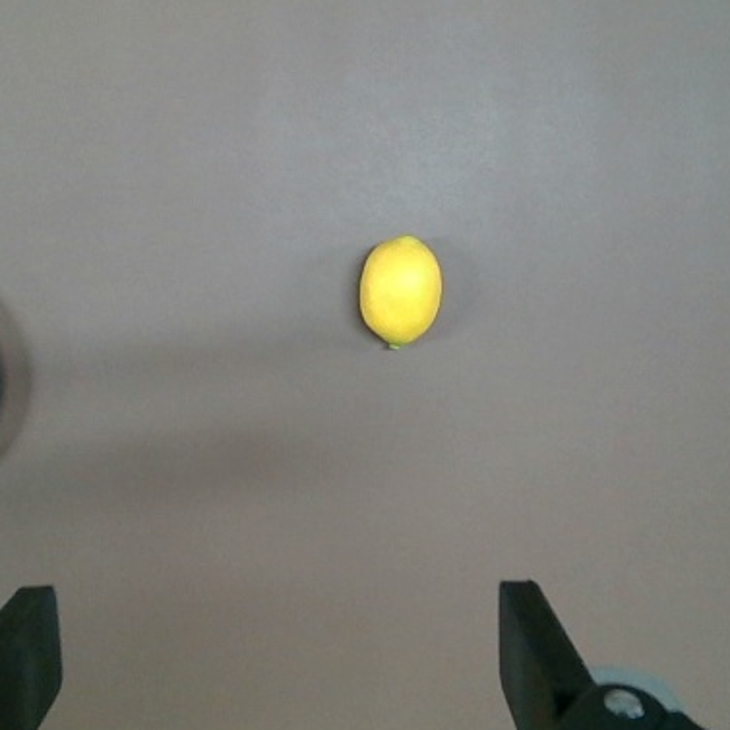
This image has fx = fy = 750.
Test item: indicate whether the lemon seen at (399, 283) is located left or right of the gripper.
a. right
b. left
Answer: a
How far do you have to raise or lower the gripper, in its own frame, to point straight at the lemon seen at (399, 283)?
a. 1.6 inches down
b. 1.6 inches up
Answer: b
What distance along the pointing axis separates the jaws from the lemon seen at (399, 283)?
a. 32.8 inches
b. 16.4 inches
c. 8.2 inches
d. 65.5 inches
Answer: b
